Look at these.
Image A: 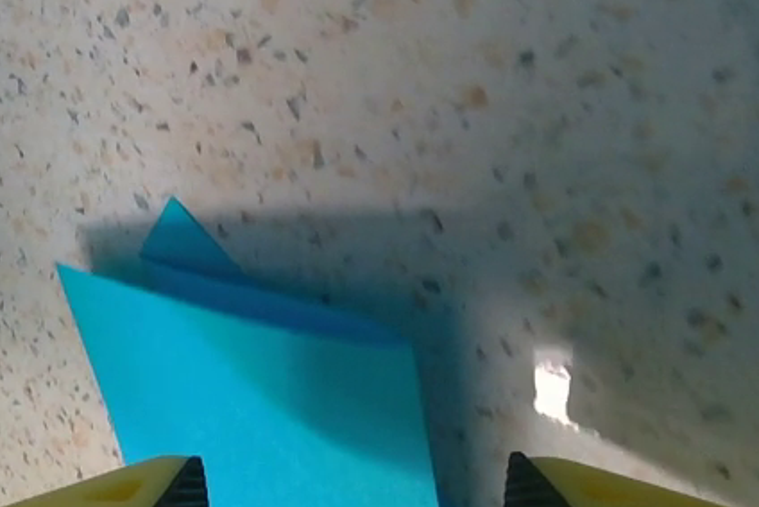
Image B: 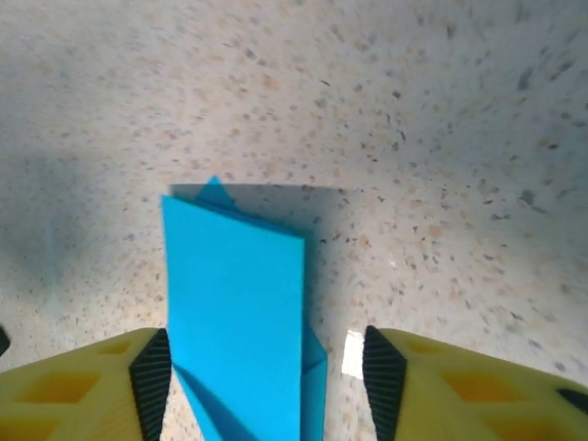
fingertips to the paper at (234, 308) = 0.080 m
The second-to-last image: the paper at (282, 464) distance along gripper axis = 0.023 m
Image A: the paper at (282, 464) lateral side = left
